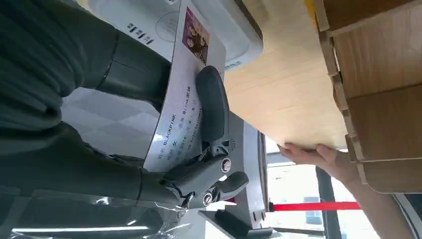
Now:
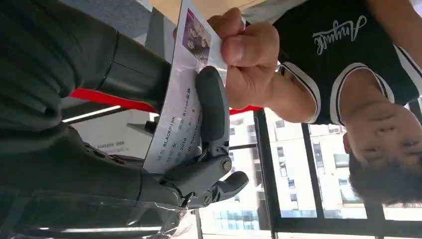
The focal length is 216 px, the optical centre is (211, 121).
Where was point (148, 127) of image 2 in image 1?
[219, 218]
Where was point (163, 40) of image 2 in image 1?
[243, 126]
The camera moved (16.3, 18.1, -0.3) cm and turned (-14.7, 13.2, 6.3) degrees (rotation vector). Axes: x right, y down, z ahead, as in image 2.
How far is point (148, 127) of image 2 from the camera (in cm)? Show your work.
Match in image 1: (219, 218)
Lens distortion: small
Without the rotation = (219, 218) rotated by (14.7, -13.2, -6.3) degrees = (177, 159)
Parallax in y = 159 - 127 = 32 px
Pixels from centre = 159 - 121 = 38 px
Depth = (focal length * move down - pixels from centre * move ahead) / parallax = (216 * 18.1 - 38 * (-0.3)) / 32 = (3909.6 - (-11.4)) / 32 = 3921 / 32 = 122.5 cm
